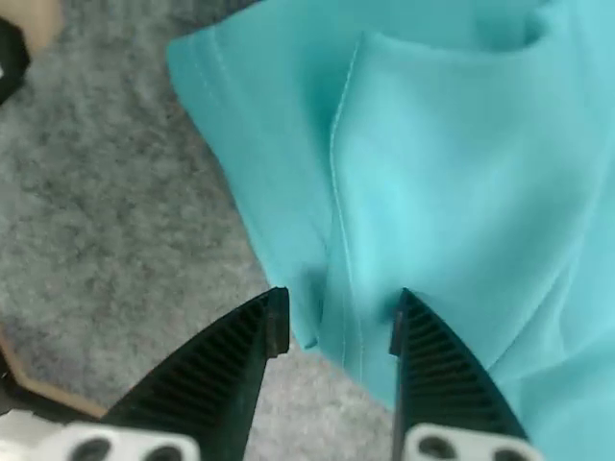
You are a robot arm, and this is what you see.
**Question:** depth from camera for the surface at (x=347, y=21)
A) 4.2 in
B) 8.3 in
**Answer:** A) 4.2 in

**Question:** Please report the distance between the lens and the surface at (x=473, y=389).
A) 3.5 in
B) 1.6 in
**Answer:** A) 3.5 in

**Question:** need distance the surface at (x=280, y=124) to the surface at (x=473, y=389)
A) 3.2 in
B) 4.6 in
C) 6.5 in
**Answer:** A) 3.2 in

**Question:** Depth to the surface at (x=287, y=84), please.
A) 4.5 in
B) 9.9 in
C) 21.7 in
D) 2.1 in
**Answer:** A) 4.5 in

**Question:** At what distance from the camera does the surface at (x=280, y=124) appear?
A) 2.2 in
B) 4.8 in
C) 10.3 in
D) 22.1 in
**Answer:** B) 4.8 in

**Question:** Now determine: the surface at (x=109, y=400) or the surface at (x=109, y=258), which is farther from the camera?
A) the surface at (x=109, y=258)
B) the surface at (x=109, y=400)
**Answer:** B) the surface at (x=109, y=400)

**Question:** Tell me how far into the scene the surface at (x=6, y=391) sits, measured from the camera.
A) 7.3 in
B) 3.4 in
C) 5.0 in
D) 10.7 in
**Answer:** A) 7.3 in

